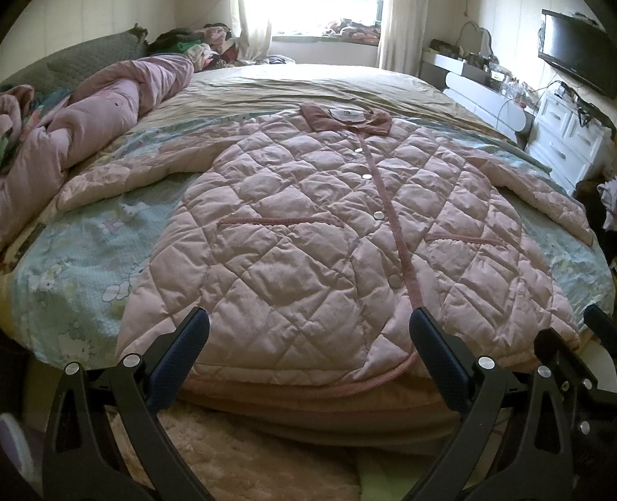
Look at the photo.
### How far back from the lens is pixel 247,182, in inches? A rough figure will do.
approximately 13 in

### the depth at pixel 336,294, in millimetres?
approximately 211 mm

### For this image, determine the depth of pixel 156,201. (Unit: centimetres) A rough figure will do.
approximately 36 cm

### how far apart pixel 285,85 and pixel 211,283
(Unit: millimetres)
approximately 983 mm

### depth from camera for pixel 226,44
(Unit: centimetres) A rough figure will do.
approximately 157 cm

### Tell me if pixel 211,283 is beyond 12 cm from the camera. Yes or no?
yes

